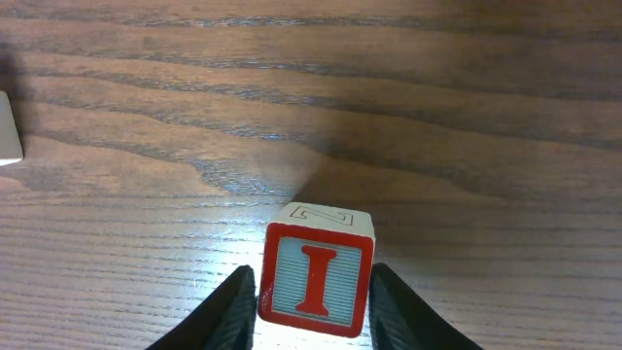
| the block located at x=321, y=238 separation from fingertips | 2 cm |
